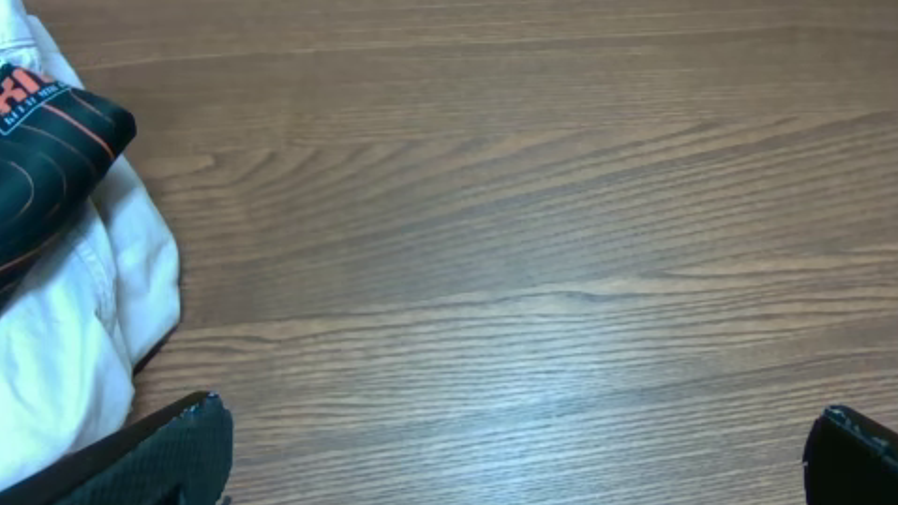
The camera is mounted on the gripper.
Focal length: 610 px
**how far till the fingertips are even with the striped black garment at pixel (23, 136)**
Around 19.6 cm

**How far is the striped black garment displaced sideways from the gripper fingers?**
23.2 cm left

